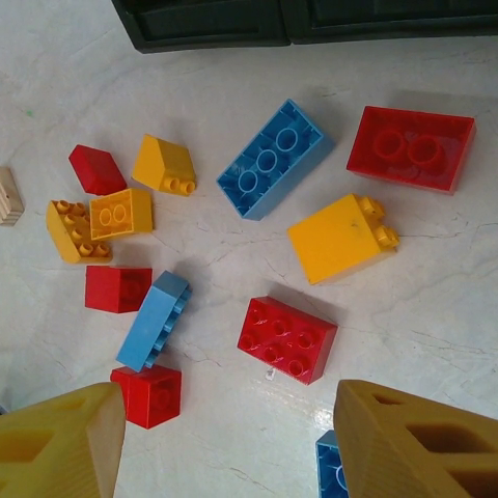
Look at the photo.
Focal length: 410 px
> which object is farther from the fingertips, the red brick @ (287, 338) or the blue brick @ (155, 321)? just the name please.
blue brick
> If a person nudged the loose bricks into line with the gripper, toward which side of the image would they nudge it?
left
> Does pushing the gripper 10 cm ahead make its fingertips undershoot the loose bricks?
Yes.
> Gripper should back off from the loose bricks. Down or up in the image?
down
